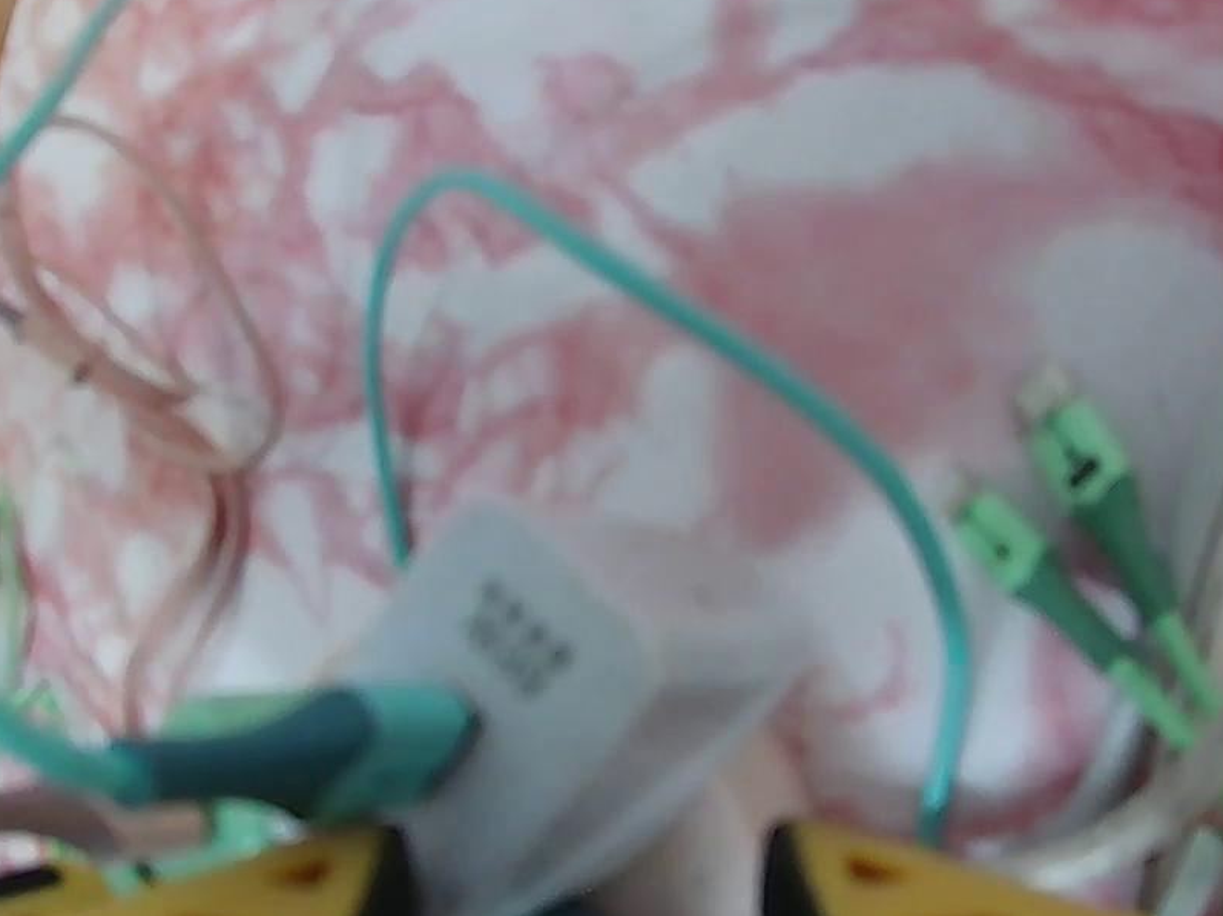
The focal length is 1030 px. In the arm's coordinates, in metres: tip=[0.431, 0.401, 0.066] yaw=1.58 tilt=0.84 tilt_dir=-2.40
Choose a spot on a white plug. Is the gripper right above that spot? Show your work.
White plug: at (616, 655)
Where the gripper would land: (882, 736)
Offset right in the image ≈ 0.007 m (measured parallel to the ground, though from here the point appears left of the landing spot)
Offset up in the image ≈ 0.025 m
Image right, in the arm's axes = (cos(yaw), sin(yaw)) = (cos(1.58), sin(1.58)) = (-0.009, 1.000)
Image up, in the arm's axes = (-sin(yaw), cos(yaw)) = (-1.000, -0.009)
Move = offset right * image right + offset up * image up = 0.007 * (-0.009, 1.000) + 0.025 * (-1.000, -0.009) = (-0.025, 0.007) m
Target = tip + move = (0.431, 0.401) + (-0.025, 0.007) = (0.406, 0.408) m
Distance to move = sqrt((-0.025)^2 + 0.007^2) = 0.026 m
Lined up (within 0.02 m)? 0.026 >= 0.02, so no
